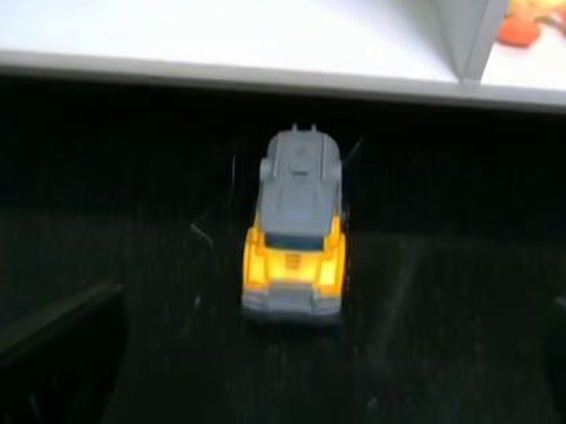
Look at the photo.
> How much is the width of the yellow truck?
~0.050 m.
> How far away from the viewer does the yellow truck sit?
~0.232 m.
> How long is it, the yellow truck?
~0.113 m.
